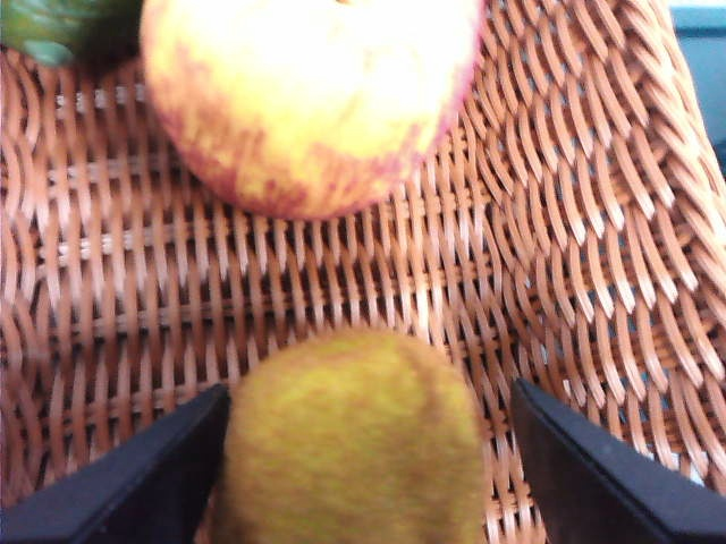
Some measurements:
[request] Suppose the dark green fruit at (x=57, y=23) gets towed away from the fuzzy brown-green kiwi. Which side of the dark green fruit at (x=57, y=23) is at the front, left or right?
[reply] Left
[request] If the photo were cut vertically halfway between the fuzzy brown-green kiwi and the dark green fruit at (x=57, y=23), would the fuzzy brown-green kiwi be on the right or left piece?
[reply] Right
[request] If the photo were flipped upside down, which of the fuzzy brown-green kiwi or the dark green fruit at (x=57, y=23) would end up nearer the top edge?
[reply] The fuzzy brown-green kiwi
